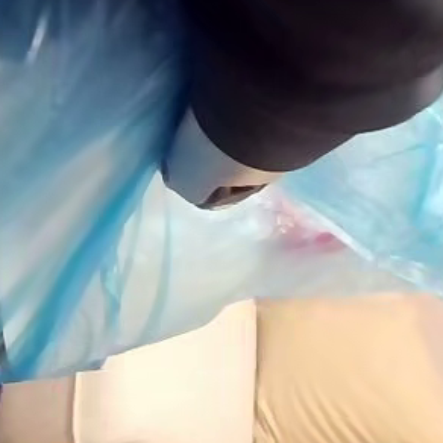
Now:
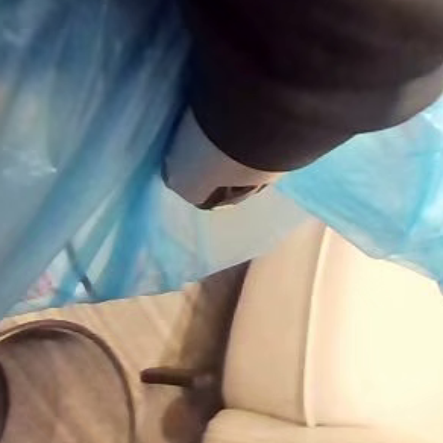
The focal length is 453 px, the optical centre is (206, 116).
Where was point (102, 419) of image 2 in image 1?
out of view
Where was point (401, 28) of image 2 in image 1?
on the gripper
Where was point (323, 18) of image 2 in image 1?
on the gripper
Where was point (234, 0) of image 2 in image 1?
on the gripper
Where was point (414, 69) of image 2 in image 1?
on the gripper
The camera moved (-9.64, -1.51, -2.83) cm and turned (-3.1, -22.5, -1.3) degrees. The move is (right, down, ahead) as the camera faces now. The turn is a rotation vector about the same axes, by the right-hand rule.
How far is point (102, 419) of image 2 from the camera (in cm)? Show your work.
Same point in image 1: out of view, so can't triangulate
Estimated depth ≈ 67.0 cm
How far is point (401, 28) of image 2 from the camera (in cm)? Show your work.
Same point in image 1: it moves with the camera, so can't triangulate
Estimated depth ≈ 5.4 cm
